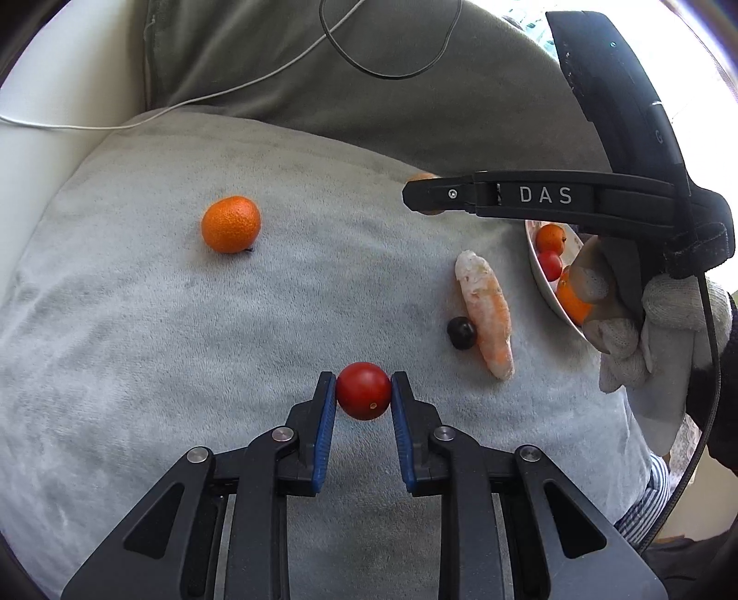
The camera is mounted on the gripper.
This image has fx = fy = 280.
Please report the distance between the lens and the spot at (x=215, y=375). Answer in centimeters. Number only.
13.1
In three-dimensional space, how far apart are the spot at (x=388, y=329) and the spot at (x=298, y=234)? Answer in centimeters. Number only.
8.9
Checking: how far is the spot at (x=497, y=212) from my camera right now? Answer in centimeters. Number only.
9.7
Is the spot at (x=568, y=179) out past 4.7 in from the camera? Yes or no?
no
